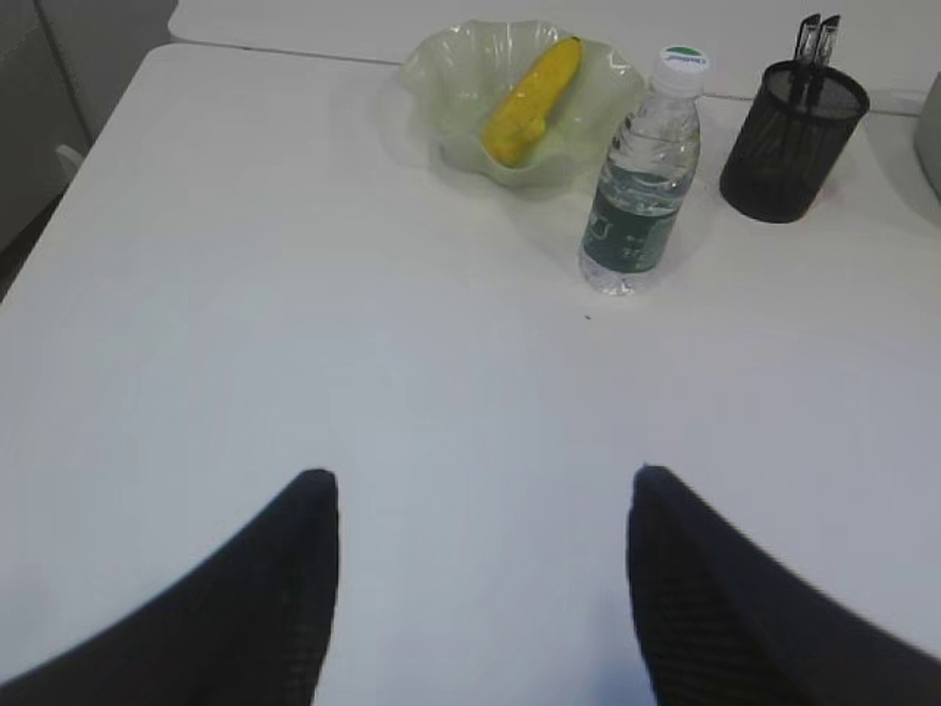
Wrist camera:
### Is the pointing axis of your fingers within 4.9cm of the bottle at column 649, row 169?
No.

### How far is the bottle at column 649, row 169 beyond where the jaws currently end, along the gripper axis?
36.4cm.

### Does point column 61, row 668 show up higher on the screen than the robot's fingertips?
No.

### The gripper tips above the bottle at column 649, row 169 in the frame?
No.

